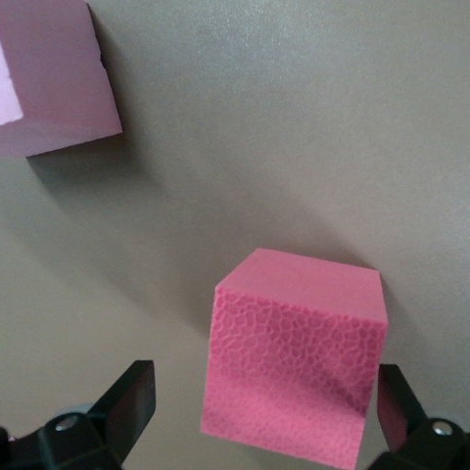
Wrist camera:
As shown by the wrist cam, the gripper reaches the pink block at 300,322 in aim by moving up.
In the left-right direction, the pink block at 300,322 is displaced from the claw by 0.5 inches right.
